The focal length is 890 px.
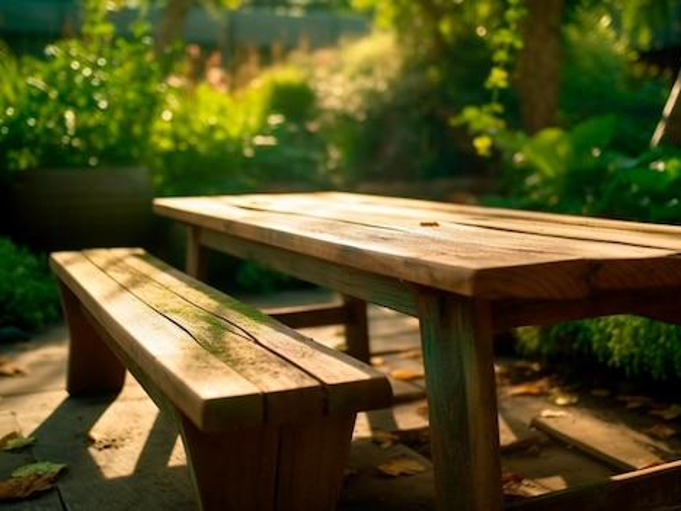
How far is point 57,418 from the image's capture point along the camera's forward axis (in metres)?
3.13

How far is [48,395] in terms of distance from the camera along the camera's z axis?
345cm

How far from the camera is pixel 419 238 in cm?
199

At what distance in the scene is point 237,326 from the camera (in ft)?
6.63

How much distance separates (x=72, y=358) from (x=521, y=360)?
1.91 m

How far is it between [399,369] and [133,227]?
265 cm

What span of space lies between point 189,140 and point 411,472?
14.6ft

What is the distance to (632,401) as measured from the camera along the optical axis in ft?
10.5

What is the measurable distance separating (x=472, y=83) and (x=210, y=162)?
11.7 feet

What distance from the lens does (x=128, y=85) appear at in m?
6.21

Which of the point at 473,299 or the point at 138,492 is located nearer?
the point at 473,299

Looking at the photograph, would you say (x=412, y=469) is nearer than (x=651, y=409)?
Yes

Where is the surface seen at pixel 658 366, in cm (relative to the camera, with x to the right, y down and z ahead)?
(110, 38, 306)

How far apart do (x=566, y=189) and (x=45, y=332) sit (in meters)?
2.80

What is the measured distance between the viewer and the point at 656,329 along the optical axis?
3.04m

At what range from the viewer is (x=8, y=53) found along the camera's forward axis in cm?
677

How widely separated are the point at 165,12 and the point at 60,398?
22.7 feet

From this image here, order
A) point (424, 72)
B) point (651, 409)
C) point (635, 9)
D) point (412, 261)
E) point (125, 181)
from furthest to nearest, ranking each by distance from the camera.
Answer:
1. point (424, 72)
2. point (635, 9)
3. point (125, 181)
4. point (651, 409)
5. point (412, 261)

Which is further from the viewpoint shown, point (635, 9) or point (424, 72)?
point (424, 72)

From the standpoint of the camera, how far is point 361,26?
58.3 feet

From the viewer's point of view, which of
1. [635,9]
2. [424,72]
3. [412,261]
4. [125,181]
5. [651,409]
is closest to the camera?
[412,261]

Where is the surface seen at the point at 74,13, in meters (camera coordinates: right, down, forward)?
(-4.06, -3.70, 13.69)

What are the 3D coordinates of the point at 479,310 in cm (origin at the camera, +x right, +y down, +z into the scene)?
(26, 10, 166)
